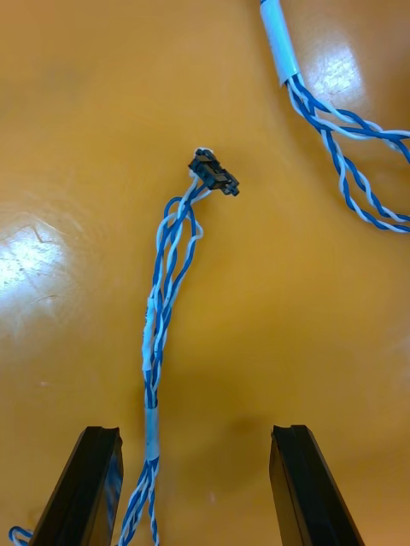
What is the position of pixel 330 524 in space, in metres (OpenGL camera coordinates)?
(0.028, -0.053, -0.070)

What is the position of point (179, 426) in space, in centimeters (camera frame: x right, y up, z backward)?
(-0.6, -5.3, -11.6)

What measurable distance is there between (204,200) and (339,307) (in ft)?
0.179

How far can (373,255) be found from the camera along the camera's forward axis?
0.341 feet

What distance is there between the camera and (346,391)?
0.371 ft

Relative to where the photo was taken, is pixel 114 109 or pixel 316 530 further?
pixel 114 109

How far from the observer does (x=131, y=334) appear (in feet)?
0.359

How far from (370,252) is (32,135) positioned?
0.353 ft

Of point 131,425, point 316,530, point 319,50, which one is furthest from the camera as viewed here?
point 131,425

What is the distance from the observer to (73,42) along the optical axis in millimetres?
93

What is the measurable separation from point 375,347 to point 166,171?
0.087m

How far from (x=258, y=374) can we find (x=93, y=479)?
5.7 centimetres

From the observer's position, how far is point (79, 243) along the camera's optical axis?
0.341 ft

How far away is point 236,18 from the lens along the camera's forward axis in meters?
0.092

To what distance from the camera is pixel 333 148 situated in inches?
3.62

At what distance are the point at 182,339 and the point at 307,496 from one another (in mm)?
54

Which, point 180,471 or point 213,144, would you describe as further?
point 180,471

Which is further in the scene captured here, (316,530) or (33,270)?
(33,270)

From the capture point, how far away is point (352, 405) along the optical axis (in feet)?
0.374

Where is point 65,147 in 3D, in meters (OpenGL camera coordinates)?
(-0.039, 0.037, -0.098)

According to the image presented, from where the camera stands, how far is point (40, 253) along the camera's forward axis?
105mm

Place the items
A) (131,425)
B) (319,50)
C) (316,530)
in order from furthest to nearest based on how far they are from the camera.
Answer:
(131,425) > (319,50) > (316,530)

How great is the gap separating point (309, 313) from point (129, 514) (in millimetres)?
95
